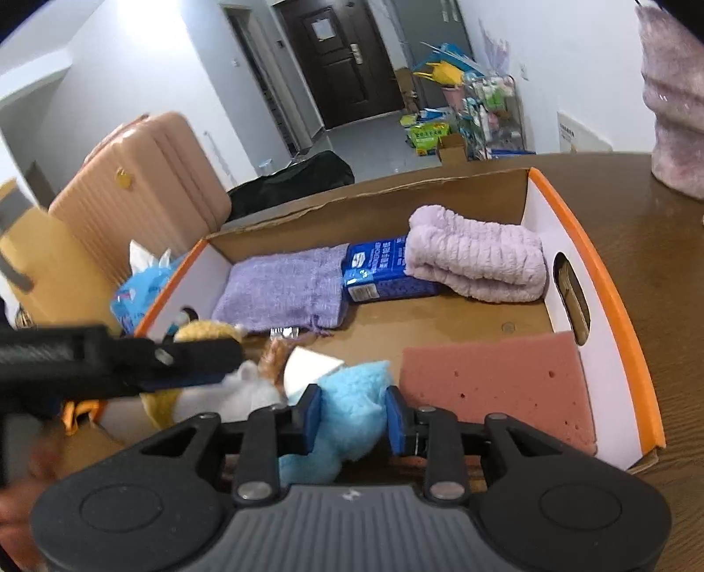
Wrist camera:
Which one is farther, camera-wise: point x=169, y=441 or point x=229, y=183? Point x=229, y=183.
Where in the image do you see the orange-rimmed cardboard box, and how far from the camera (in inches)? x=616, y=308, 4 inches
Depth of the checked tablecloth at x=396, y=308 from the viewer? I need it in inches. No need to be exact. Not visible.
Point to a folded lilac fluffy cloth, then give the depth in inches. x=475, y=264, 8 inches
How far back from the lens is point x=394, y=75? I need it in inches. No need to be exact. 130 inches.
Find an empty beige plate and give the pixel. Empty beige plate not visible.
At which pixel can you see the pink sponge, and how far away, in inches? x=493, y=383, 6 inches
